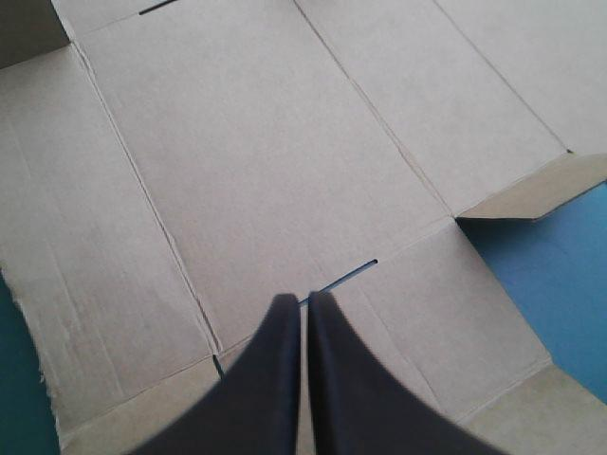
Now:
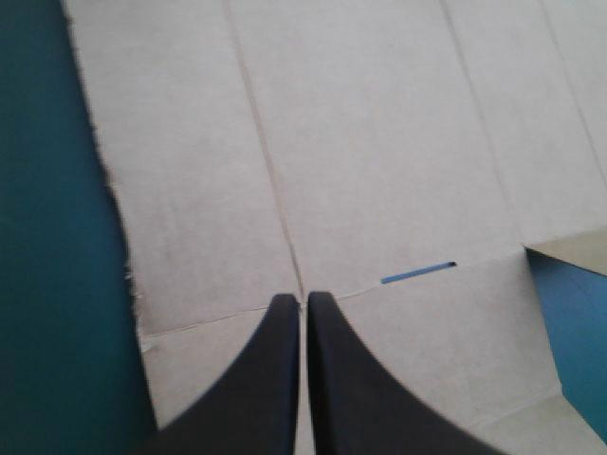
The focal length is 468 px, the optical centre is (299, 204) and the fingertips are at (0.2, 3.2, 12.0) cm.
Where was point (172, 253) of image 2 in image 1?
[78, 345]
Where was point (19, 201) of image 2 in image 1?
out of view
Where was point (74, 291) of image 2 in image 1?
out of view
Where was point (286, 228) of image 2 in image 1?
[189, 286]
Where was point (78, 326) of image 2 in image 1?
out of view
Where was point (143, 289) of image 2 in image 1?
[56, 388]
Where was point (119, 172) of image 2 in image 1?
[20, 286]
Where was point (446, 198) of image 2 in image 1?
[350, 199]
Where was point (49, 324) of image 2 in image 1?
out of view
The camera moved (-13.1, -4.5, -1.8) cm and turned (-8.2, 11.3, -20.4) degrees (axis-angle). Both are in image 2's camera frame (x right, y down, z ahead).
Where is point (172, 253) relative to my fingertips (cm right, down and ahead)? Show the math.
Match in image 1: (78, 345)
Lens distortion: small
With the camera's turn undone = (78, 345) rotated by (8.2, -11.3, 20.4) degrees = (-69, 178)
Disparity in x = -69 - 172 = -241 px
Pixels from centre = -69 - 299 = -368 px
Depth = (focal length * move right - pixels from centre * move ahead) / disparity = (468 * (-13.1) - (-368) * (-1.8)) / (-241) = (-6130.8 - 662.4) / (-241) = -6793.2 / (-241) = 28.2 cm
Right of the camera = (x - centre x) * depth / focal length = (172 - 299) * 28.2 / 468 = -7.7 cm
Down from the camera = (y - centre y) * depth / focal length = (253 - 204) * 28.2 / 468 = 3.0 cm
Offset = (right, down, depth) - fingertips = (-7.7, 3.0, 28.2) - (0.2, 3.2, 12.0) = (-7.9, -0.2, 16.2) cm
Between the fingers? no
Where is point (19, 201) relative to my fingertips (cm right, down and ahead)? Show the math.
Match in image 1: out of view, so can't triangulate
Depth ~ 26.1 cm
Right of the camera ~ -15.4 cm
Down from the camera ~ -0.1 cm
Offset = (right, down, depth) - fingertips = (-15.4, -0.1, 26.1) - (0.2, 3.2, 12.0) = (-15.6, -3.3, 14.1) cm
Between the fingers? no
